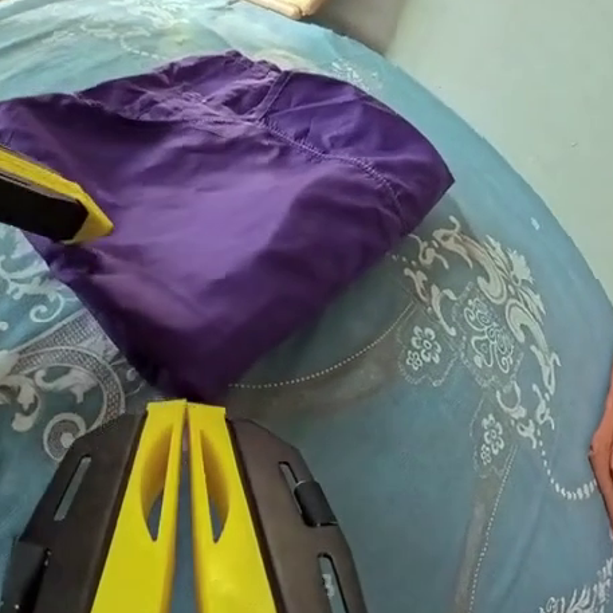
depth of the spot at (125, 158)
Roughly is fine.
0.37 metres
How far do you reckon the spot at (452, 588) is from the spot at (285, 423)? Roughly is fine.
0.23 metres
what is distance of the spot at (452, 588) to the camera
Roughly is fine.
0.29 metres
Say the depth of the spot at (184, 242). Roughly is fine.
0.33 metres
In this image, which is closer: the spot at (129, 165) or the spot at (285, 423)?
the spot at (285, 423)
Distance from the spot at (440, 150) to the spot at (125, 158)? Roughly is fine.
0.56 metres
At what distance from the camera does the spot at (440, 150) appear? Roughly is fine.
0.70 metres
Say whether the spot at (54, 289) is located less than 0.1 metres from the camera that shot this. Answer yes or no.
no
